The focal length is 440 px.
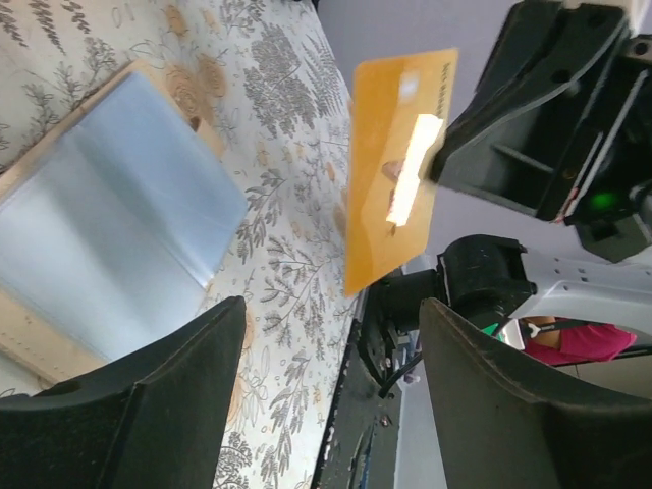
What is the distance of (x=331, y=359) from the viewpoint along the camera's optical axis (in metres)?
0.355

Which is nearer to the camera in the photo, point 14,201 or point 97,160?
point 14,201

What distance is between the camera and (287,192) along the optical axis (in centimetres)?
36.2

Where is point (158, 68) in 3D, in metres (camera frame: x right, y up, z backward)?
(-0.096, 0.101, -0.254)

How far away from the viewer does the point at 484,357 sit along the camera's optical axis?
0.090m

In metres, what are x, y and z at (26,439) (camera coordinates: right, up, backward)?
(-0.032, -0.021, -0.047)

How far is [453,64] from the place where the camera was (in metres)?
0.155

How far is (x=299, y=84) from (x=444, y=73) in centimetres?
31.8

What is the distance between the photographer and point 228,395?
0.416 feet

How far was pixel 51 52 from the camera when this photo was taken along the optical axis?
0.628 ft

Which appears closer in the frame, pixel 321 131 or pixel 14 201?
pixel 14 201

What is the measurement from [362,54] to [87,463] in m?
0.664

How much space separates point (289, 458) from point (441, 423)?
0.182 meters

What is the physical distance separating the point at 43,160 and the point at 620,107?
10.23 inches

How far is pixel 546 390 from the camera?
0.070 metres

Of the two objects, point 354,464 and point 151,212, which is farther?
point 354,464

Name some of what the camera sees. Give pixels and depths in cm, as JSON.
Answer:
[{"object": "card holder", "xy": [100, 218], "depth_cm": 19.1}]

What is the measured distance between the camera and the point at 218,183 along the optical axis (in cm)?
26.3
